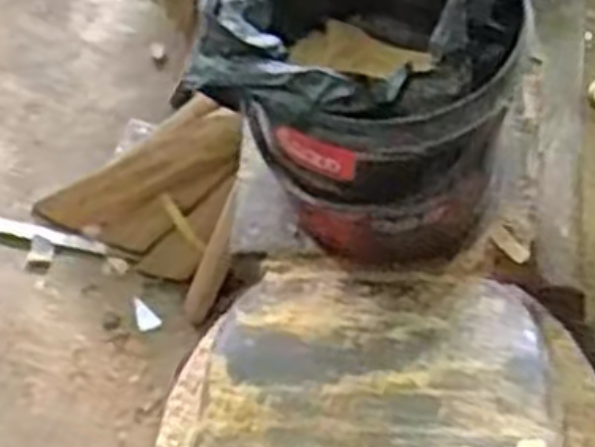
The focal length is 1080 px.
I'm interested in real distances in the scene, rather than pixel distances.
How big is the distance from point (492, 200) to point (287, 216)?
0.104 metres

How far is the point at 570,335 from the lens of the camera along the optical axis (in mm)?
676

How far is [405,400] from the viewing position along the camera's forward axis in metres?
0.438

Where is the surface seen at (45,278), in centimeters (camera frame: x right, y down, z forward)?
(-34.5, 7.3, 153.0)

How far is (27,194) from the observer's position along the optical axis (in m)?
1.628

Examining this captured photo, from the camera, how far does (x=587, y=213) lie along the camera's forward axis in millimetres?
719

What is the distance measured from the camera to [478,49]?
1.467 ft

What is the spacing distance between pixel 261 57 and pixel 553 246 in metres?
0.303

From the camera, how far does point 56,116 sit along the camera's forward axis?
5.514ft

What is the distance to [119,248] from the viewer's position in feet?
4.978

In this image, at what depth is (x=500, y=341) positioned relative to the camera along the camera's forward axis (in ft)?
1.498

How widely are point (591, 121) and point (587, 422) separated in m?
0.222

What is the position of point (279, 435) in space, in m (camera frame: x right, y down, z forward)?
(-0.007, 0.083, 0.435)

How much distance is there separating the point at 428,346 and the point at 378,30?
6.43 inches

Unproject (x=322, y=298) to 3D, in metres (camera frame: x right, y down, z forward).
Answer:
(0.011, 0.033, 0.490)

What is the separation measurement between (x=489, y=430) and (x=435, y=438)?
0.021 m

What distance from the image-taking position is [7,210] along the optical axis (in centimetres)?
161.0

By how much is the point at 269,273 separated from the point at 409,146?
0.131 metres
